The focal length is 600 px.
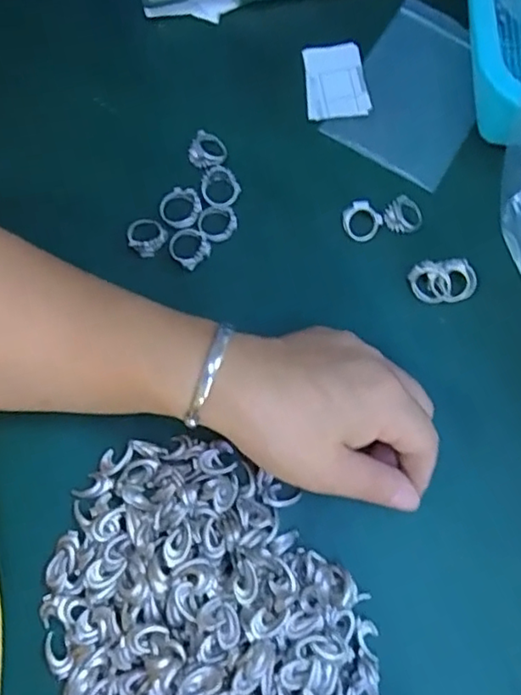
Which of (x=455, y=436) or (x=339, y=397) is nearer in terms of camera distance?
(x=339, y=397)

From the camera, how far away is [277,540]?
11.83 inches

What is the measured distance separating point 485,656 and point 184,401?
198 mm

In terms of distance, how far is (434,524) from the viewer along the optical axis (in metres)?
0.325

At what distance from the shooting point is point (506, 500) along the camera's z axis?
0.324m

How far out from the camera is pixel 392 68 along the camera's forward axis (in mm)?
378

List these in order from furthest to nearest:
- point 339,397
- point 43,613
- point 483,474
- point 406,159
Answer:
point 406,159 → point 483,474 → point 43,613 → point 339,397

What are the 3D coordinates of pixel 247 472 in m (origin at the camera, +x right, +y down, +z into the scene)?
(-0.007, 0.064, 0.308)

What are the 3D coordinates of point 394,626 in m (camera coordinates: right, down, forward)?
(0.068, 0.143, 0.308)

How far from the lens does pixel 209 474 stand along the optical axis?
300mm

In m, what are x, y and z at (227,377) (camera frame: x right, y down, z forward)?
(-0.014, 0.013, 0.260)

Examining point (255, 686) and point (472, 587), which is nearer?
point (255, 686)

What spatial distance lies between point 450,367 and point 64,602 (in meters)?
0.241

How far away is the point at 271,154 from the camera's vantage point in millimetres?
360

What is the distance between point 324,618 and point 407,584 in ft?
0.198

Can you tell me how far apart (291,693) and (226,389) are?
0.440 feet

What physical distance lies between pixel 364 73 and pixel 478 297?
0.518 feet

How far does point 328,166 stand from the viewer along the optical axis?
1.188 feet

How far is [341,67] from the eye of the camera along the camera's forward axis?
371mm

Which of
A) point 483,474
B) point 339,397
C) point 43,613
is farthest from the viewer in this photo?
point 483,474

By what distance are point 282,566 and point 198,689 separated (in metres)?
0.062

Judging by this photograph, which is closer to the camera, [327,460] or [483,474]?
[327,460]

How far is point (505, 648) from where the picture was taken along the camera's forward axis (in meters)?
0.299
